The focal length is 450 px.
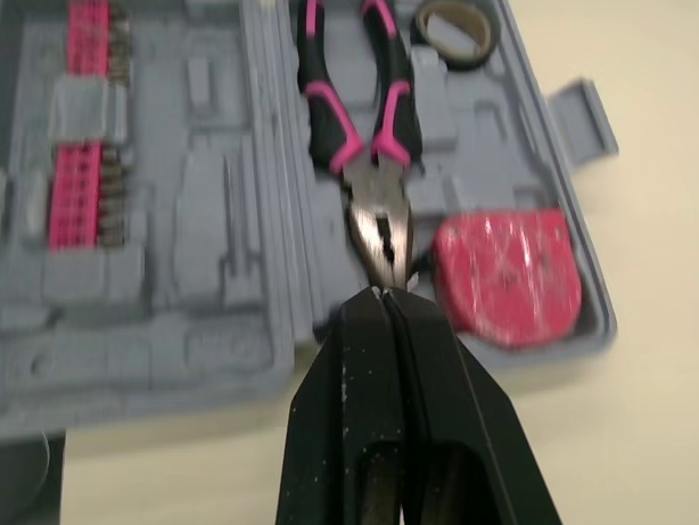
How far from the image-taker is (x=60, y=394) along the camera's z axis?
15.0 centimetres

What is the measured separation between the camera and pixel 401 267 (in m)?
0.176

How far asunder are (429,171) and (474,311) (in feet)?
0.232

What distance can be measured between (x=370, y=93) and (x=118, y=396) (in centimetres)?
17.0

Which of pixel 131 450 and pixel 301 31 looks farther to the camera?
pixel 301 31

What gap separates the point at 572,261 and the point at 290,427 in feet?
0.518

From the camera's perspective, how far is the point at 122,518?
0.149 meters

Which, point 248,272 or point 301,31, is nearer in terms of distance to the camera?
point 248,272

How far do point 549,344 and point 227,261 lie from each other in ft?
0.423

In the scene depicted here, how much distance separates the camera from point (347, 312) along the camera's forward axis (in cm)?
7.5

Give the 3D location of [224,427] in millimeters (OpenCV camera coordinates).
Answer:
(-46, 61, 162)

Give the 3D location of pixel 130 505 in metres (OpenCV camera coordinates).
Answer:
(-0.076, 0.084, 0.151)

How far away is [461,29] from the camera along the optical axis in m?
0.232

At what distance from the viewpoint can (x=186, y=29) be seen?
0.218m

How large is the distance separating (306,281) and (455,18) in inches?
6.55

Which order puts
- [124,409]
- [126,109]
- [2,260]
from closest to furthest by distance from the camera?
1. [124,409]
2. [2,260]
3. [126,109]

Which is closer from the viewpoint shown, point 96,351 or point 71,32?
point 96,351

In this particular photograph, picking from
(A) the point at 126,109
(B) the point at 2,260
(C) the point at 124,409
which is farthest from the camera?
(A) the point at 126,109

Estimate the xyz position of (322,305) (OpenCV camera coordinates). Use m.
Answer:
(-0.010, 0.016, 0.166)

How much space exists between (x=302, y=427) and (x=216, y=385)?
0.332 ft

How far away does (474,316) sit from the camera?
16.9cm

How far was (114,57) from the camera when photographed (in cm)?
19.9

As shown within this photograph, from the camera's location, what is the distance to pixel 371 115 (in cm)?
21.7
